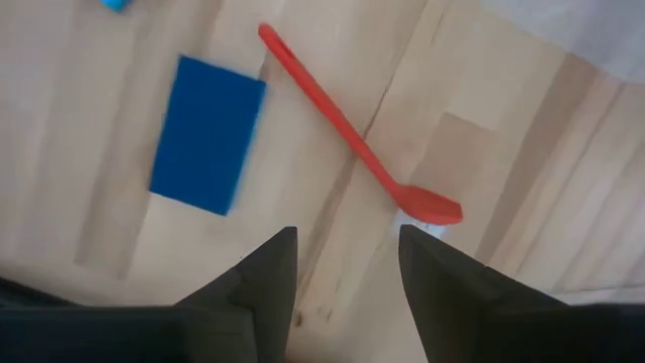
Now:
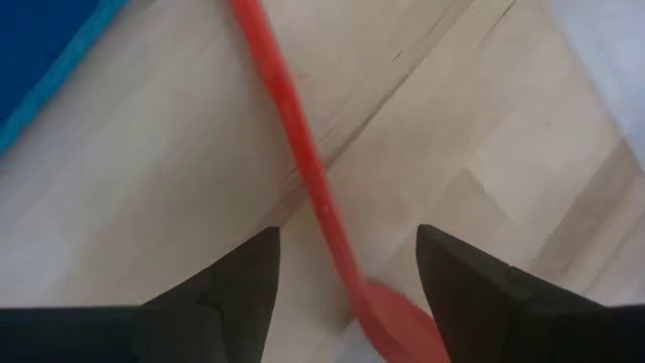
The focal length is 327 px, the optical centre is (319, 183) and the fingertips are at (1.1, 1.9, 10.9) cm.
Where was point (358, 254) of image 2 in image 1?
[393, 174]
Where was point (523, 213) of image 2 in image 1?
[498, 124]
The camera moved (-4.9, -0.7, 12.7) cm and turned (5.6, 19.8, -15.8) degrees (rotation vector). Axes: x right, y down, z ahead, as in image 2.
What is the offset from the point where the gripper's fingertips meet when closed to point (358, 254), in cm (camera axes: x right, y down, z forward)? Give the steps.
Match in image 1: (393, 174)
Lens distortion: small
With the camera's turn undone = (393, 174) rotated by (-5.6, -19.8, 15.8) degrees = (275, 211)
Disparity in x = 275 - 358 = -83 px
Pixels from centre = 275 - 319 = -44 px
Depth = (focal length × move right - pixels from centre × move ahead) / disparity = (327 × (-4.9) - (-44) × 12.7) / (-83) = (-1602.3 - (-558.8)) / (-83) = -1043.5 / (-83) = 12.6 cm
Right of the camera = (x - centre x) × depth / focal length = (358 - 319) × 12.6 / 327 = 1.5 cm
Down from the camera = (y - centre y) × depth / focal length = (254 - 183) × 12.6 / 327 = 2.7 cm
From the fingertips = (right, down, depth) - fingertips = (1.5, 2.7, 12.6) - (1.1, 1.9, 10.9) = (0.4, 0.8, 1.7) cm
Would the fingertips close on that exact spot? maybe
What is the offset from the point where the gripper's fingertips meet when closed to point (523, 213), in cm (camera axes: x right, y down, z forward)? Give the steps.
Match in image 1: (498, 124)
Lens distortion: small
With the camera's turn undone = (498, 124) rotated by (-5.6, -19.8, 15.8) degrees = (374, 192)
Disparity in x = 374 - 523 = -149 px
Pixels from centre = 374 - 319 = 55 px
Depth = (focal length × move right - pixels from centre × move ahead) / disparity = (327 × (-4.9) - 55 × 12.7) / (-149) = (-1602.3 - 698.5) / (-149) = -2300.8 / (-149) = 15.4 cm
Right of the camera = (x - centre x) × depth / focal length = (523 - 319) × 15.4 / 327 = 9.6 cm
Down from the camera = (y - centre y) × depth / focal length = (213 - 183) × 15.4 / 327 = 1.4 cm
From the fingertips = (right, down, depth) - fingertips = (9.6, 1.4, 15.4) - (1.1, 1.9, 10.9) = (8.5, -0.5, 4.5) cm
Would the fingertips close on that exact spot? no
